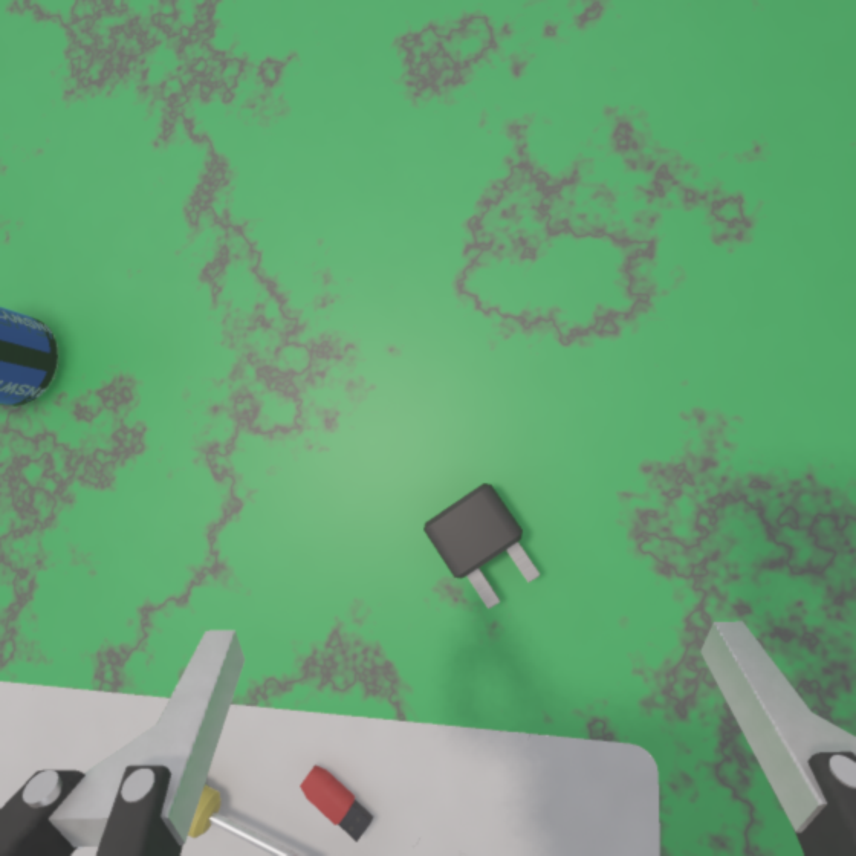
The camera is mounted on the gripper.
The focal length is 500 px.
How far left or right of the fingertips is the USB stick?
About 5.3 centimetres left.
How much more forward travel do the fingers need to be level with the plug?
Around 9.8 centimetres to go.
Measure the sideways offset of the plug from the jaws.
Around 1.4 centimetres right.
In 3D, how far are the fingertips from the surface at [92, 161]?
That's about 35.2 centimetres.
Would the gripper have to move left or right to meet the surface at [375, 765]?
Looks like left.
aim check on the surface at [567, 153], tolerance 4 centimetres
No
From the fingertips, how far forward (along the gripper axis) is the USB stick?
Approx. 4.0 centimetres.
